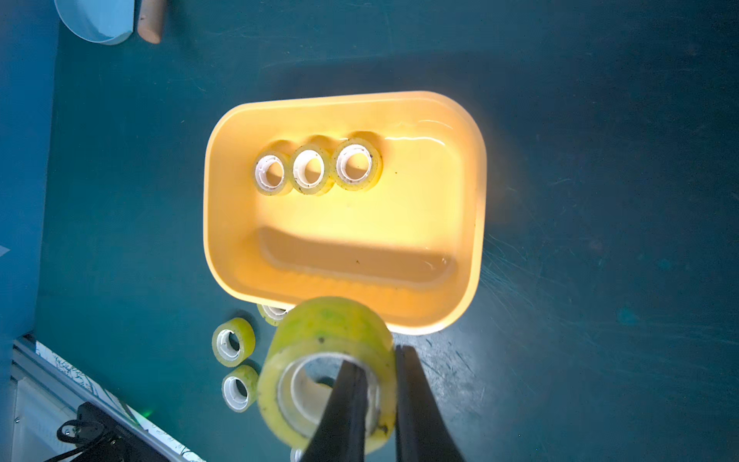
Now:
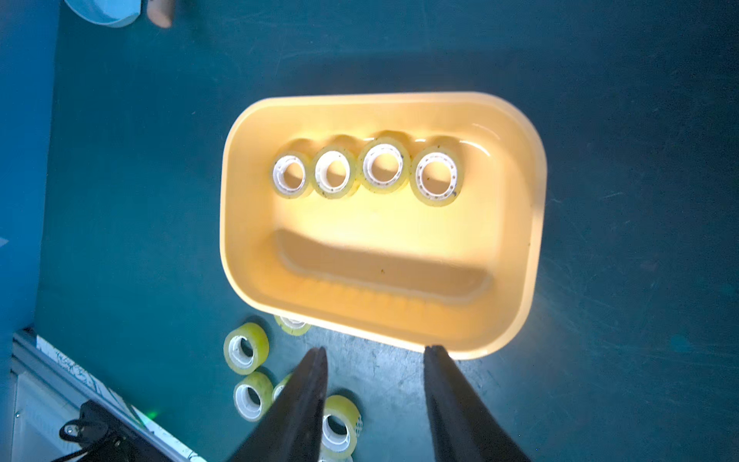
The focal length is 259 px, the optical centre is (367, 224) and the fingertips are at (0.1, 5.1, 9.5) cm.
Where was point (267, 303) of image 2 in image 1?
[249, 293]
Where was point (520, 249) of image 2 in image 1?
[470, 232]
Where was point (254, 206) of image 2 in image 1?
[238, 204]
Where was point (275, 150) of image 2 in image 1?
[257, 151]
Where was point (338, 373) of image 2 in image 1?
[320, 361]
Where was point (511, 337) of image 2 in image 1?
[463, 309]
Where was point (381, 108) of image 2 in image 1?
[347, 109]
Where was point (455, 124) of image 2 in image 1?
[415, 121]
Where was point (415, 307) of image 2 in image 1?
[386, 292]
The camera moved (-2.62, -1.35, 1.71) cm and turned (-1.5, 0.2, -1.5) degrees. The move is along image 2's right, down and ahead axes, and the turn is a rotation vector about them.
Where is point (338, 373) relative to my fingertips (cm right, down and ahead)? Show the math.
In image 1: (320, 361)
Lens distortion: small
With the camera's turn undone = (320, 361) rotated by (1.5, -0.2, 1.5) degrees = (316, 351)
Disparity in x = 316 - 338 = -22 px
Pixels from centre = 316 - 367 = -51 px
Depth = (focal length * move right - pixels from centre * move ahead) / disparity = (259 * (-2.62) - (-51) * 1.71) / (-22) = (-678.58 - (-87.21)) / (-22) = -591.37 / (-22) = 26.9 cm
Right of the camera ≈ -3.0 cm
Down from the camera ≈ 14.5 cm
From the fingertips = (right, down, depth) - fingertips = (-3.0, 14.5, 26.9) - (0.1, 5.1, 9.5) = (-3.1, 9.4, 17.4) cm
Between the fingers? no
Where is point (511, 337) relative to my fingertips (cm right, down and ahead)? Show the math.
In image 1: (463, 309)
Lens distortion: small
With the camera's turn undone = (463, 309) rotated by (1.5, -0.2, 1.5) degrees = (459, 304)
Disparity in x = 459 - 511 = -52 px
Pixels from centre = 459 - 367 = 92 px
Depth = (focal length * move right - pixels from centre * move ahead) / disparity = (259 * (-2.62) - 92 * 1.71) / (-52) = (-678.58 - 157.32) / (-52) = -835.9 / (-52) = 16.1 cm
Right of the camera ≈ 9.0 cm
Down from the camera ≈ 6.6 cm
From the fingertips = (right, down, depth) - fingertips = (9.0, 6.6, 16.1) - (0.1, 5.1, 9.5) = (8.9, 1.5, 6.6) cm
Between the fingers? no
